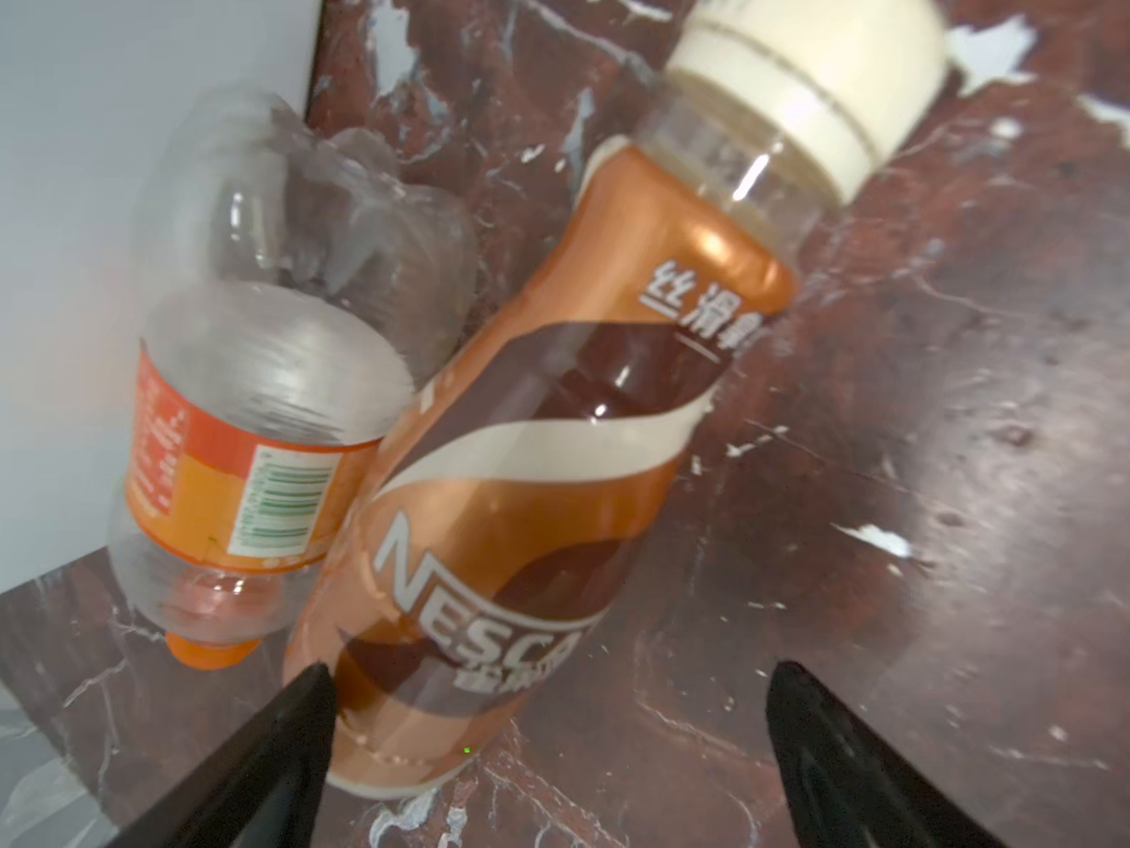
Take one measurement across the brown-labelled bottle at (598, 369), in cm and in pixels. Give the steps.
Physical size: about 3.8 cm
Opposite edges: (503, 309), (693, 430)
Size in pixels = sqrt((693 - 503)^2 + (430 - 309)^2) = 225 px
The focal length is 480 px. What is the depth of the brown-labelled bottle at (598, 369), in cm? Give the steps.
Depth = focal length * physical size / size in pixels = 480 * 3.8 / 225 = 8.1 cm
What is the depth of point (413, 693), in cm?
8.4
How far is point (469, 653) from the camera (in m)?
0.080
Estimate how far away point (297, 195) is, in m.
0.084
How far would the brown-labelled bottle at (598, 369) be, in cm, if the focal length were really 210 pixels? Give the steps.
Depth = focal length * physical size / size in pixels = 210 * 3.8 / 225 = 3.5 cm
